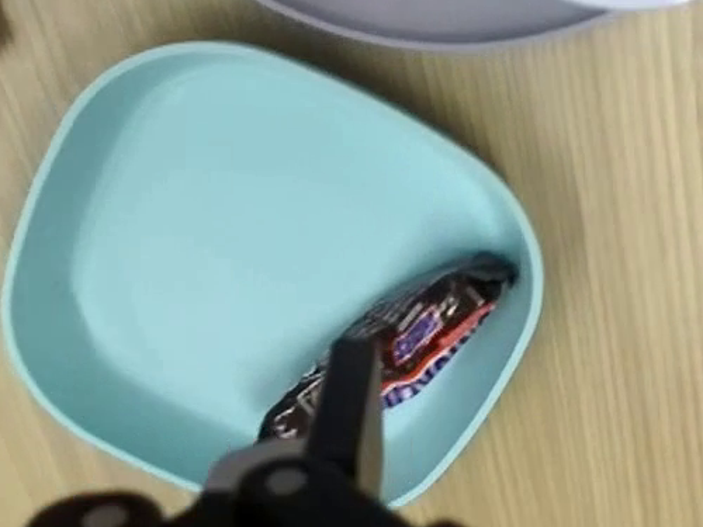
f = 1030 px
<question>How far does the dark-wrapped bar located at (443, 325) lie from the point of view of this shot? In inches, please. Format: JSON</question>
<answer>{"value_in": 15.1}</answer>
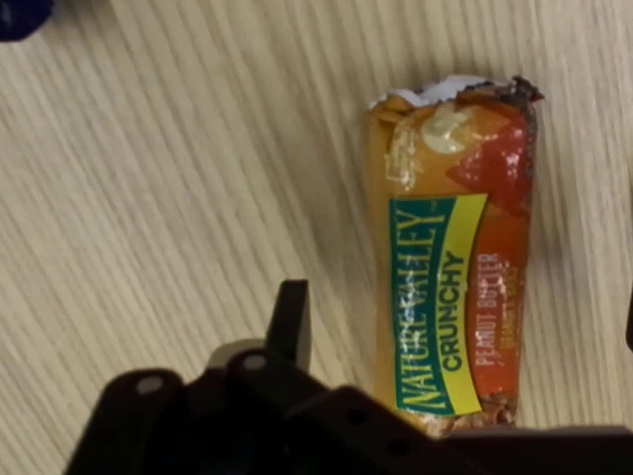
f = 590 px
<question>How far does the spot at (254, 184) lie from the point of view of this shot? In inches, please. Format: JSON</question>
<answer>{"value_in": 6.7}</answer>
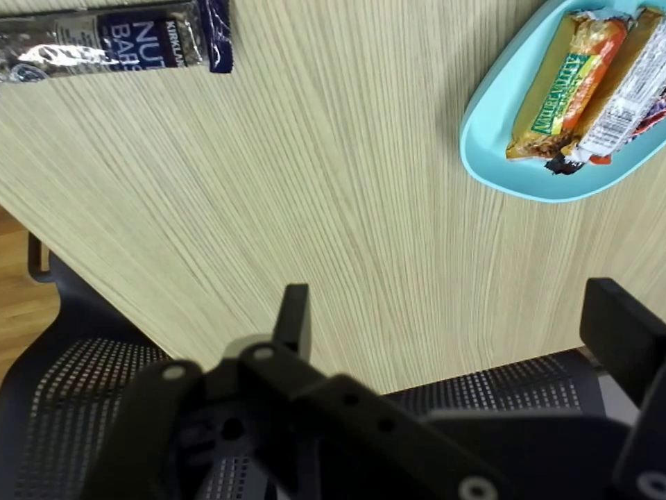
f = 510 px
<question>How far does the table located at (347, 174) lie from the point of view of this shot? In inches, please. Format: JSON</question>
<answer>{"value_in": 17.1}</answer>
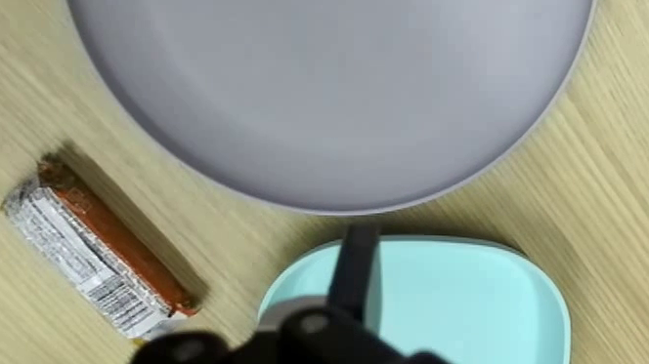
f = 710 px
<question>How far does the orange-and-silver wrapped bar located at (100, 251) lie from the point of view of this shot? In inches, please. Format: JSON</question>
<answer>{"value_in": 16.4}</answer>
